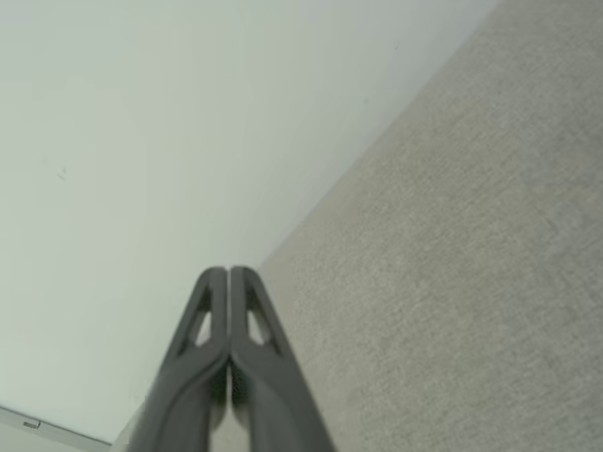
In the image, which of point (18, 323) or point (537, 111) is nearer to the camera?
point (537, 111)

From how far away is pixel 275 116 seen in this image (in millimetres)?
629

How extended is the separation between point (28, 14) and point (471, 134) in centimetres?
50.9

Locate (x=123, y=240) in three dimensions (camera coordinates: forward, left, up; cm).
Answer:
(72.3, 27.3, -2.1)

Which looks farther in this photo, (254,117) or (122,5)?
(254,117)

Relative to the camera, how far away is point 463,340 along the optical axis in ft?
0.791

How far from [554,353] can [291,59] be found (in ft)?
1.551

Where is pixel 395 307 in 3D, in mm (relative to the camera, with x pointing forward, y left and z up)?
(293, -53, -47)

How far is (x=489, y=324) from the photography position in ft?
0.770

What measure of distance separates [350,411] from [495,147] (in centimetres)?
17.0

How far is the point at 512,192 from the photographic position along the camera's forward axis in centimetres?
26.7

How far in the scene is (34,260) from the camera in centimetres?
73.5

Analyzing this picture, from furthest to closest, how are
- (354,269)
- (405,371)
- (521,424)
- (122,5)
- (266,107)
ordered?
1. (266,107)
2. (122,5)
3. (354,269)
4. (405,371)
5. (521,424)

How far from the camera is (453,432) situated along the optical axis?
0.221 meters

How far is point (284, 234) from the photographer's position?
0.726 meters

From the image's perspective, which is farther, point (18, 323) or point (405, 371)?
point (18, 323)

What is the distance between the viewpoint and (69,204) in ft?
2.234

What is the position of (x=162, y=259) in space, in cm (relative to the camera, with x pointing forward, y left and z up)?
(74.6, 21.8, -5.1)

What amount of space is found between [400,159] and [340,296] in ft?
0.373

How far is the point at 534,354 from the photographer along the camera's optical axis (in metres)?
0.211

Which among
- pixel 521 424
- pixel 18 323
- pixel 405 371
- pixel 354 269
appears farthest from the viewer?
pixel 18 323

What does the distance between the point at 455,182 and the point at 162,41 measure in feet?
1.345

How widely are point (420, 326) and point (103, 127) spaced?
51.1cm
